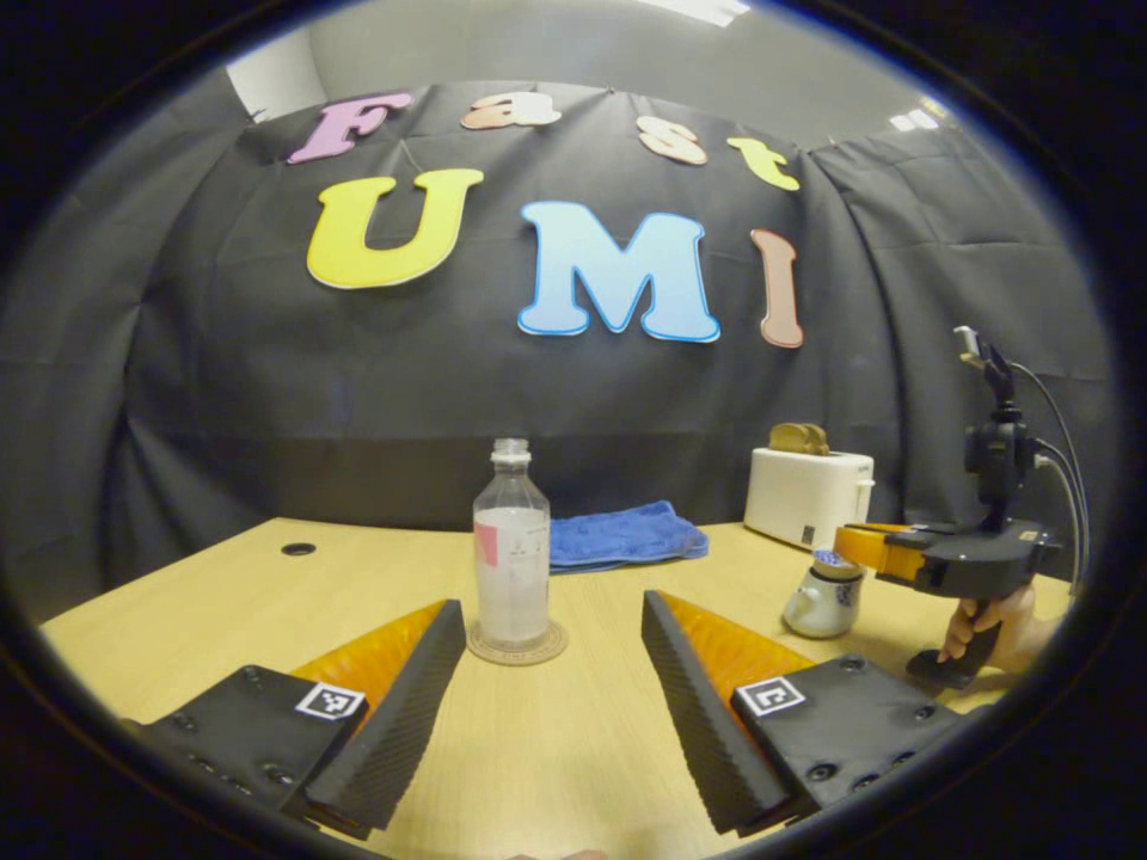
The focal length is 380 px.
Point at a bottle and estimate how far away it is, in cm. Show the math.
Position in the image: (508, 505)
Edge pixels: (474, 544), (549, 544)
Size in the image = 549 - 474 = 75 px
Real size ≈ 6.1 cm
Distance = focal length × real size / size in the image = 380 × 6.1 / 75 = 30.9 cm
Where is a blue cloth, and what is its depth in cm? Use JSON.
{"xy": [635, 535], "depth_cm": 58.3}
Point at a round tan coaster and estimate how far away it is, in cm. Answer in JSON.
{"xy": [545, 649], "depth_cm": 31.1}
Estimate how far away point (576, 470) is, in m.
0.672
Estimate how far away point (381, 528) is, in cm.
65.9
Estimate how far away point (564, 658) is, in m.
0.300
